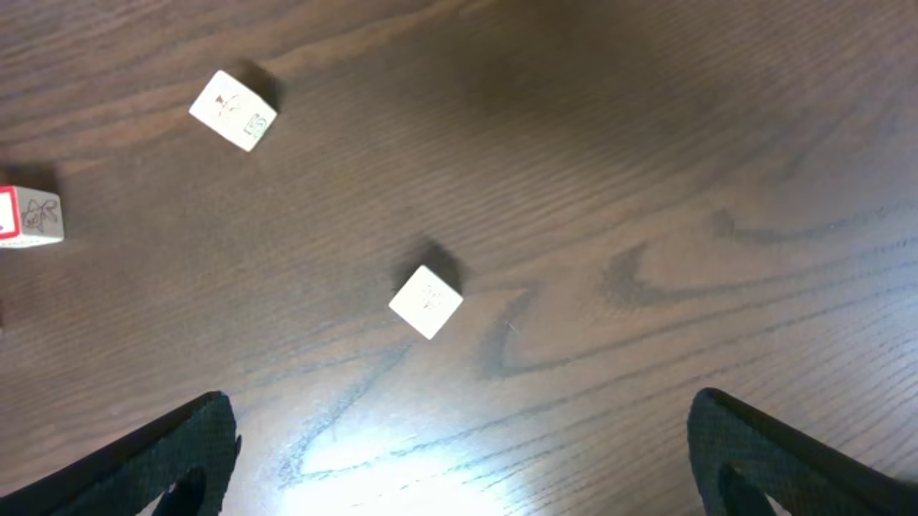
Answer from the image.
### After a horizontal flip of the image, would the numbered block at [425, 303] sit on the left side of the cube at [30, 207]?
yes

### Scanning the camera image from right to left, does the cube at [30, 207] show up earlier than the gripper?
no

